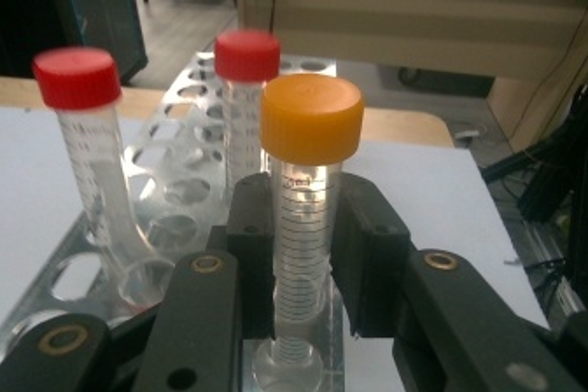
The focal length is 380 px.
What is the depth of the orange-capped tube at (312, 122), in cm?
7.1
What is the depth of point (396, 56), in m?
1.364
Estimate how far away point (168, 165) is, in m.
0.173
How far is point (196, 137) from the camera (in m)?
0.191
